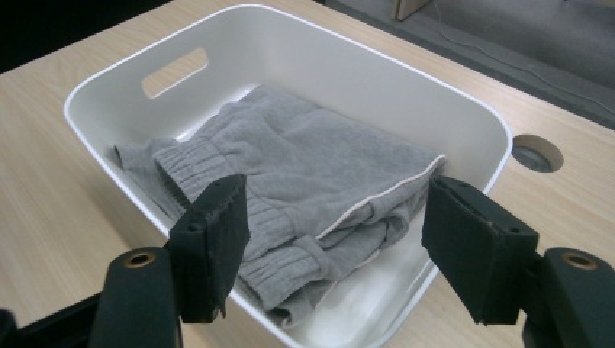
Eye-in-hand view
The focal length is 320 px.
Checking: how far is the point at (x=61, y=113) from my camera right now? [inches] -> 13.9
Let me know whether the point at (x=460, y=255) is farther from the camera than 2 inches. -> yes
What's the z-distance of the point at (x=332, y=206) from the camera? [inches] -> 8.7
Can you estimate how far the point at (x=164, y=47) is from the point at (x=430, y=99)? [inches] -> 9.0
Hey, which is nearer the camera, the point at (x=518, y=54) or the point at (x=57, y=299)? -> point at (x=57, y=299)
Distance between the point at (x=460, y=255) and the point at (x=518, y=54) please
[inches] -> 73.9
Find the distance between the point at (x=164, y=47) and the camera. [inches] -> 10.8
